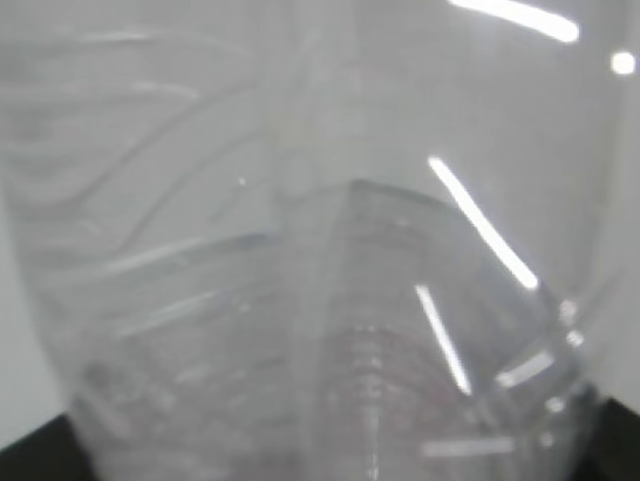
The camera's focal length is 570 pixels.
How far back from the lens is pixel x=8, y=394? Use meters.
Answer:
0.374 m
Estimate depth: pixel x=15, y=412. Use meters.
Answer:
0.377 m
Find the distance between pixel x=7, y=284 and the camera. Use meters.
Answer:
0.375 m
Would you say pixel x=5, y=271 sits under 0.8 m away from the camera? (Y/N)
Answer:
Y
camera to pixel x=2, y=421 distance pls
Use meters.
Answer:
0.370 m
